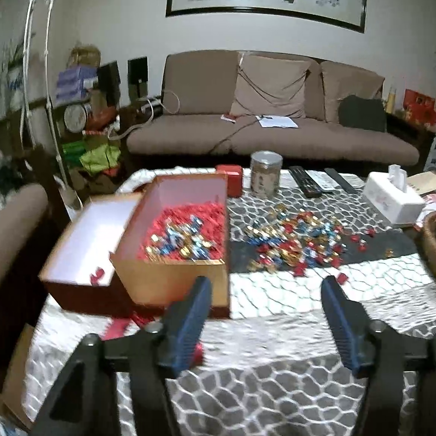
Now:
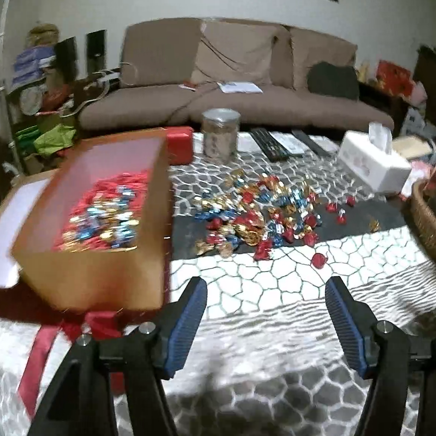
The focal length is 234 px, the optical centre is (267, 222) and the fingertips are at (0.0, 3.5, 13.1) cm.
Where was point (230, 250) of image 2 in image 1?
[275, 268]
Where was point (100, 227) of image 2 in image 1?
[177, 245]
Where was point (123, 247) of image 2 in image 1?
[202, 262]
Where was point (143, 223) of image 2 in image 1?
[216, 245]
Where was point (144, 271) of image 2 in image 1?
[218, 280]
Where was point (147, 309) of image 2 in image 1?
[218, 307]
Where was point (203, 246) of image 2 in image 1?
[255, 265]
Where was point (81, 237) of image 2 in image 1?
[161, 252]
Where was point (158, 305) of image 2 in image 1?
[226, 305]
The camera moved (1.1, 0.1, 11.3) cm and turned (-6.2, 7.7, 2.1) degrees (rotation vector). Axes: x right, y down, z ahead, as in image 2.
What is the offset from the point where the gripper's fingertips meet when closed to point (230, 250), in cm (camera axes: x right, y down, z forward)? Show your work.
In image 1: (275, 268)
Lens distortion: small
Without the rotation = (275, 268) rotated by (6.2, -7.7, -2.1) degrees = (245, 243)
Parallax in x = 245 - 230 = 15 px
Pixels from centre = 245 - 267 = -22 px
Depth = (focal length · move right - pixels from centre · move ahead) / parallax = (234 · 1.1 - (-22) · 11.3) / 15 = (257.4 - (-248.6)) / 15 = 506 / 15 = 33.7 cm
Right of the camera = (x - centre x) · depth / focal length = (230 - 267) · 33.7 / 234 = -5.3 cm
Down from the camera = (y - centre y) · depth / focal length = (250 - 222) · 33.7 / 234 = 4.0 cm
From the fingertips = (right, down, depth) - fingertips = (-5.3, 4.0, 33.7) - (0.0, 3.5, 13.1) = (-5.3, 0.5, 20.6) cm
Between the fingers? no
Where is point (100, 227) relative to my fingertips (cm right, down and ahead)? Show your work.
In image 1: (177, 245)
Lens distortion: too large to triangulate
Depth ≈ 23.6 cm
Right of the camera ≈ -20.8 cm
Down from the camera ≈ 0.6 cm
From the fingertips = (right, down, depth) - fingertips = (-20.8, 0.6, 23.6) - (0.0, 3.5, 13.1) = (-20.8, -2.9, 10.5) cm
Between the fingers? no
